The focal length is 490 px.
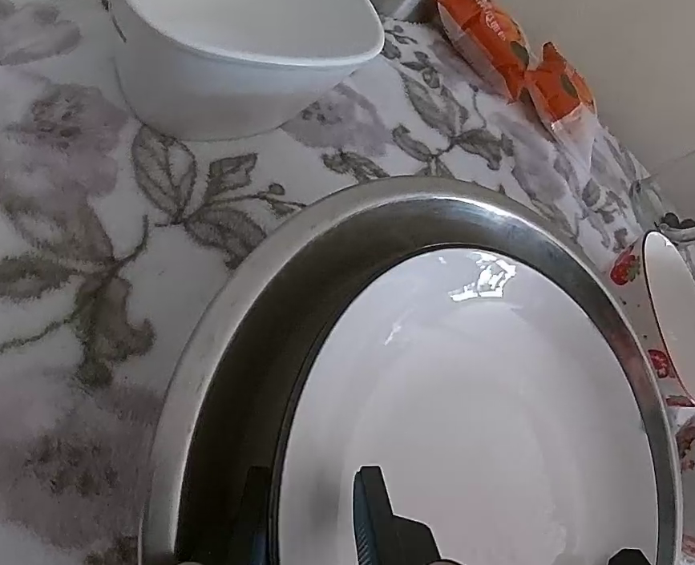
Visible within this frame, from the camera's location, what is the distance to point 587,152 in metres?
0.348

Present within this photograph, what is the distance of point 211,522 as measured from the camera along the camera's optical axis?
93 millimetres

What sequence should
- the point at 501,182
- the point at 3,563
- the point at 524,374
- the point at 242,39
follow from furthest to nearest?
the point at 501,182, the point at 242,39, the point at 524,374, the point at 3,563

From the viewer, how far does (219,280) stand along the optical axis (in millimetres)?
175

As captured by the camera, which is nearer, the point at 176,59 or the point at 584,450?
the point at 176,59

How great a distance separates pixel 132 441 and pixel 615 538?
196 millimetres

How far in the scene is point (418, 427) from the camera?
148mm

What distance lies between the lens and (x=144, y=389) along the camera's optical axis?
14.6 centimetres

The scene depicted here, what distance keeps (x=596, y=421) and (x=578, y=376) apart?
22 mm

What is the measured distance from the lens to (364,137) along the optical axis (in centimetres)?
24.6

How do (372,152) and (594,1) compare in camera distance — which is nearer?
(372,152)

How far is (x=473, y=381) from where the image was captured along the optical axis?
164 mm

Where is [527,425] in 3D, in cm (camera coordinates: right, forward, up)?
(6.9, 17.3, -5.2)

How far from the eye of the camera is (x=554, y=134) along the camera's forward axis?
1.169 ft

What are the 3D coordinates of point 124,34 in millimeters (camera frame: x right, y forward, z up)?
(-75, 145, 90)

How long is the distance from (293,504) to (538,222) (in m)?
0.137

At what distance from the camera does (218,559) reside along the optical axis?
8.2cm

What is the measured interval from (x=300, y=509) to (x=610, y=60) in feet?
1.741

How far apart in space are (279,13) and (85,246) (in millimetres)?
146

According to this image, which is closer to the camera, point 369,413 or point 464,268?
point 369,413

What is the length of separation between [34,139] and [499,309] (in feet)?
0.610

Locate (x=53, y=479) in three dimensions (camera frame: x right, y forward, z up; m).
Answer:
(-0.089, 0.120, -0.057)

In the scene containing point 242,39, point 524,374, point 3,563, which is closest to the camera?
point 3,563
